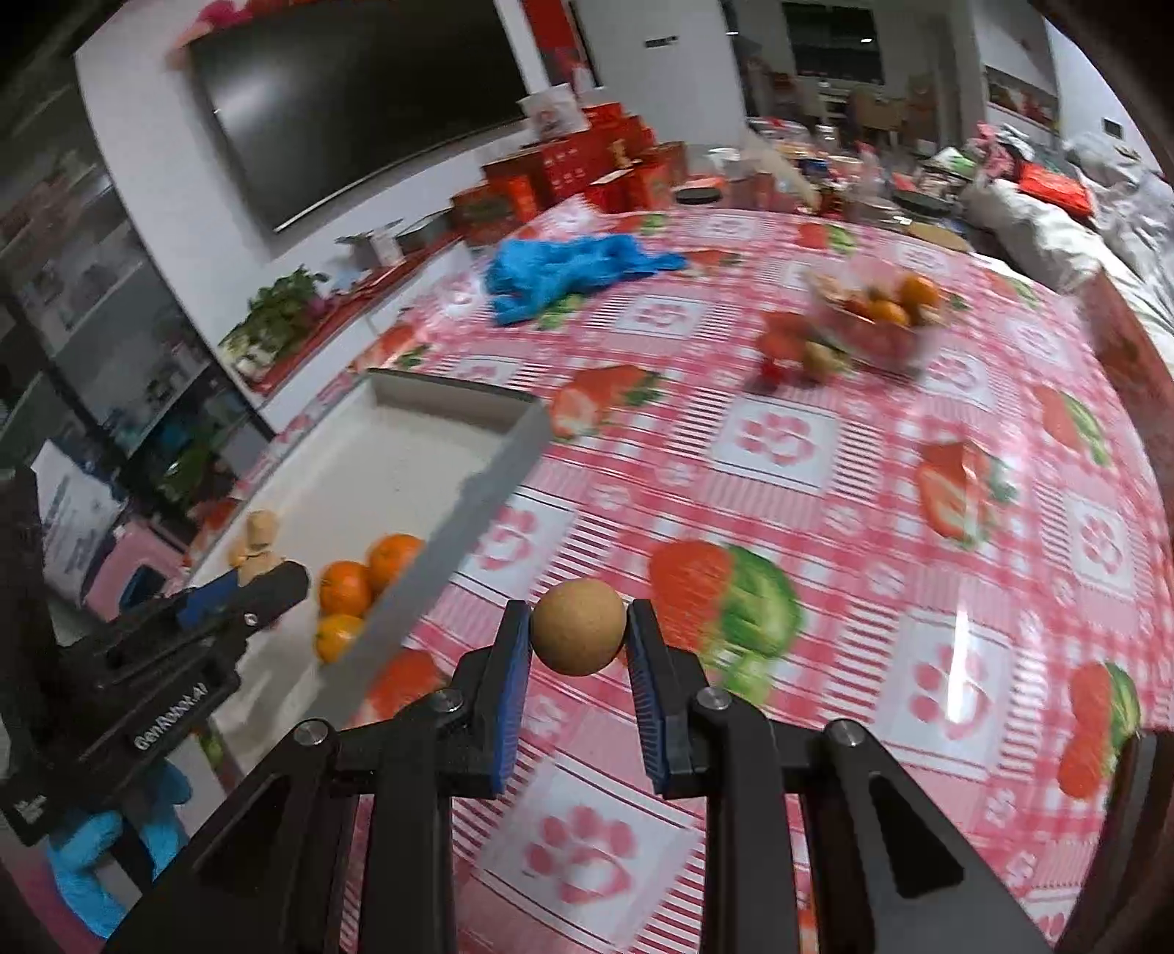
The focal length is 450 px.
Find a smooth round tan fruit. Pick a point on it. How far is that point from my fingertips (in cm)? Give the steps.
Where the fingertips would meet: at (579, 626), depth ≈ 12.9 cm
Smooth round tan fruit: at (577, 624), depth ≈ 10.9 cm
Forward = object depth - fingertip depth = 10.9 - 12.9 = -2.0 cm
Right of the fingertips ≈ -0.1 cm
Down from the fingertips ≈ -0.6 cm
Distance = sqrt(forward^2 + right^2 + down^2) = sqrt((-2.0)^2 + (-0.1)^2 + (-0.6)^2) = 2.1 cm
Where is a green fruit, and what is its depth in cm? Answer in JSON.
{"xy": [760, 610], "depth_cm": 19.3}
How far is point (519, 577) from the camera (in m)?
0.239
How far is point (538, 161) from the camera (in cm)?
155.4
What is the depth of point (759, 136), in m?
0.572
